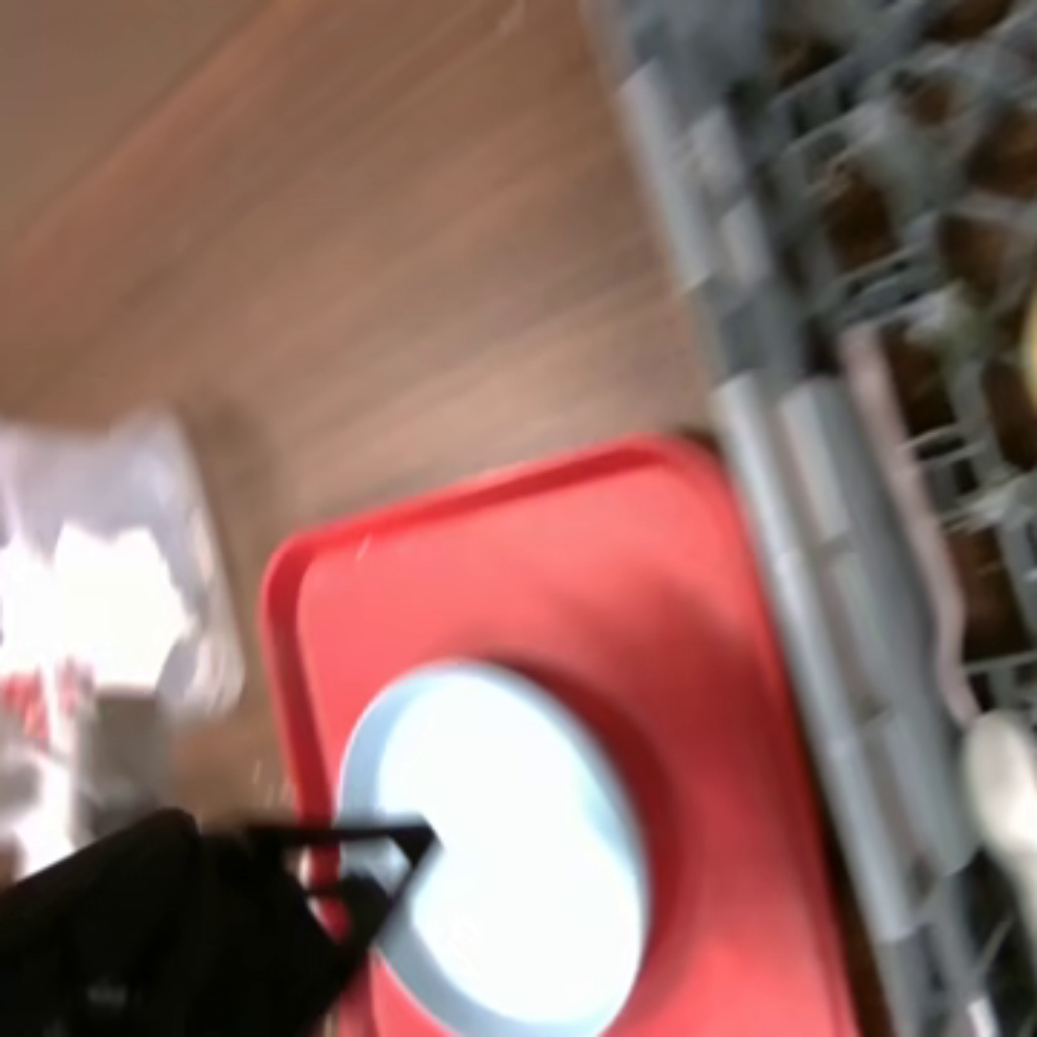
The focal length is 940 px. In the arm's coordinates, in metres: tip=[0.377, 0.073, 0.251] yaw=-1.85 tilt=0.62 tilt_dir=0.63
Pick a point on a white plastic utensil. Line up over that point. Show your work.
White plastic utensil: at (1012, 802)
Where the gripper would land: (1021, 583)
Gap right in the picture ~ 0.005 m
Gap up in the picture ~ -0.061 m
Picture right, in the arm's axes = (cos(yaw), sin(yaw)) = (cos(-1.85), sin(-1.85)) = (-0.276, -0.961)
Picture up, in the arm's axes = (-sin(yaw), cos(yaw)) = (0.961, -0.276)
Move = gap right * picture right + gap up * picture up = 0.005 * (-0.276, -0.961) + (-0.061) * (0.961, -0.276) = (-0.060, 0.012) m
New position = tip + move = (0.377, 0.073) + (-0.060, 0.012) = (0.317, 0.085) m
Distance to move = sqrt((-0.060)**2 + 0.012**2) = 0.061 m
Lined up already (within 0.02 m)? 0.061 >= 0.02, so no
